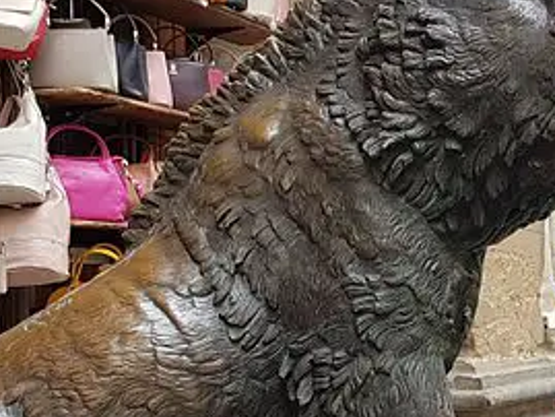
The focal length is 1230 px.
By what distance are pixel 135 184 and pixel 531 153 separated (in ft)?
8.33

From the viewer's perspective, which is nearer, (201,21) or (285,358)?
(285,358)

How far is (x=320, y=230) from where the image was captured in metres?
1.92

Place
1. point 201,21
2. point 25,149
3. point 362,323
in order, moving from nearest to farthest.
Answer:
point 362,323 → point 25,149 → point 201,21

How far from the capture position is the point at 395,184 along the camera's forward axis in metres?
1.91

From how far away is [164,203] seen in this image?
215cm

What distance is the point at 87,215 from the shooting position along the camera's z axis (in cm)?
400

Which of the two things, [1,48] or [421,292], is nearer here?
[421,292]

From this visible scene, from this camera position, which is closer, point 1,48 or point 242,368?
point 242,368

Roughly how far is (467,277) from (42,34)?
2250 mm

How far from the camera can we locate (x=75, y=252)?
4.30 meters

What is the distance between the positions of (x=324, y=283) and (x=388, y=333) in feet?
0.41

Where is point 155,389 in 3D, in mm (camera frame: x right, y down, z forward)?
(-191, 283, 1925)

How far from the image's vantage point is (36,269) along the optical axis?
12.2 ft

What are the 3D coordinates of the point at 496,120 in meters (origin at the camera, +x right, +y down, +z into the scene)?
(0.33, -0.13, 1.83)

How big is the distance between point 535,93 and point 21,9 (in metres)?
2.24

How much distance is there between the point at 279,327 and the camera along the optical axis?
1.94 metres

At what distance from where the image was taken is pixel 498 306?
4.00 metres

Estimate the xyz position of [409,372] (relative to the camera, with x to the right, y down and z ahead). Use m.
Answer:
(0.21, 0.26, 1.90)

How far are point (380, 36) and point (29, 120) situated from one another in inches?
79.5

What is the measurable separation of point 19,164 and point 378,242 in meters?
1.97

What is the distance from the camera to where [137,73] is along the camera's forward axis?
4245 mm

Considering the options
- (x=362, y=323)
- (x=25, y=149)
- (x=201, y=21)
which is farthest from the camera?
(x=201, y=21)
